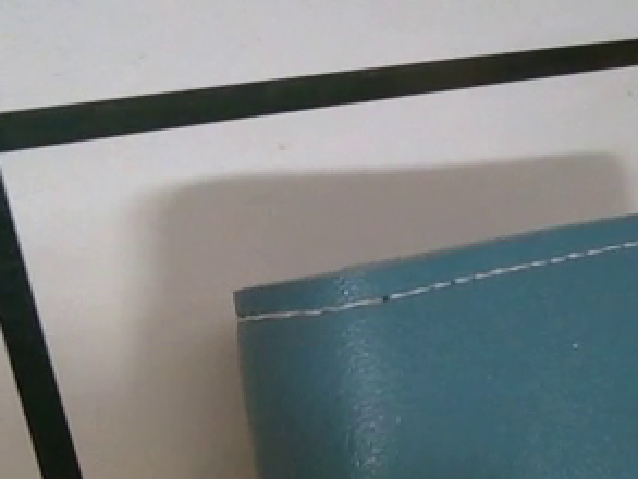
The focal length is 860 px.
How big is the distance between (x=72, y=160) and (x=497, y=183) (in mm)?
55

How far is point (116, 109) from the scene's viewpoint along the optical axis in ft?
0.317

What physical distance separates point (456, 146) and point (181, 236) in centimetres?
3.9

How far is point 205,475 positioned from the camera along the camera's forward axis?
95 mm

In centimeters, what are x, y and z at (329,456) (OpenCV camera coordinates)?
(0.1, 2.0, 7.9)

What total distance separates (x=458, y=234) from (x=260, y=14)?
0.037 meters

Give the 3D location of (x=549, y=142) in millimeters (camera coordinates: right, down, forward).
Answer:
(32, -13, 122)

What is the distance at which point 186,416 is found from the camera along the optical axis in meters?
0.095

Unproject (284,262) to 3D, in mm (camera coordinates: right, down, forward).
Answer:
(-4, 3, 103)

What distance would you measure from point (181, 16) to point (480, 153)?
0.042 meters

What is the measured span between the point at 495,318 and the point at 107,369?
1.63 inches

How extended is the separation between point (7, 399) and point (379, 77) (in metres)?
0.059

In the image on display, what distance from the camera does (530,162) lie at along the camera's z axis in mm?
120

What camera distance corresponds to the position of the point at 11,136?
0.092 m

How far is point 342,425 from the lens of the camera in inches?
3.13

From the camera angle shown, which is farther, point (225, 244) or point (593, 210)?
point (593, 210)

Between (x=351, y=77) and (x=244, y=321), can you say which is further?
(x=351, y=77)

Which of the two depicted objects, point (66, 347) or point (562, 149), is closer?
point (66, 347)

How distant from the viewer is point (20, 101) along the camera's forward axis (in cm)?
9.3

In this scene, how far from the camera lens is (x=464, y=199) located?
0.115 metres

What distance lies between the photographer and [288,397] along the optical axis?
81mm
